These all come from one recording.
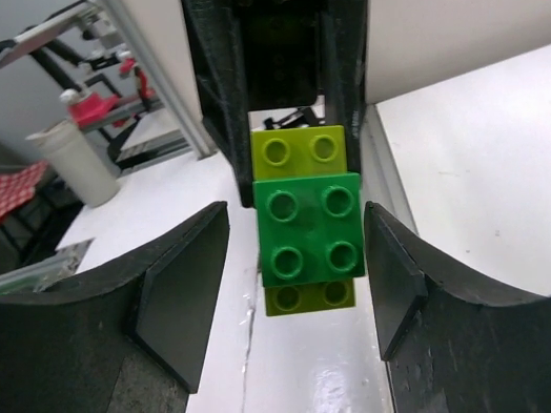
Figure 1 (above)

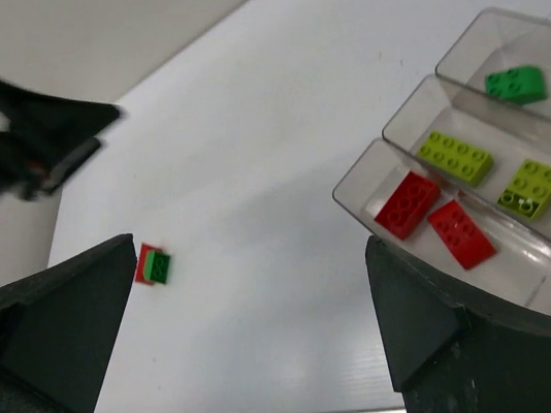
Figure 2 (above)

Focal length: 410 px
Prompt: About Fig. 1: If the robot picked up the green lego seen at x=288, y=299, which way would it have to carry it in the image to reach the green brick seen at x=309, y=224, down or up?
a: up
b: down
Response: a: up

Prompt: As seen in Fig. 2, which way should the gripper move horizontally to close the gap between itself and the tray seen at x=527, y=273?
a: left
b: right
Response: b: right

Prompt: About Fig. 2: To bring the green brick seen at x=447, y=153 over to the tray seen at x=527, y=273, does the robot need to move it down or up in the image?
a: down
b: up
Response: a: down

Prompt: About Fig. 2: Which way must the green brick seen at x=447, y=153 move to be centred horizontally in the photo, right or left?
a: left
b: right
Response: a: left

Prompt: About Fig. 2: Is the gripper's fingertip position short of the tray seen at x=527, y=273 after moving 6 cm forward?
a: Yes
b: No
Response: a: Yes

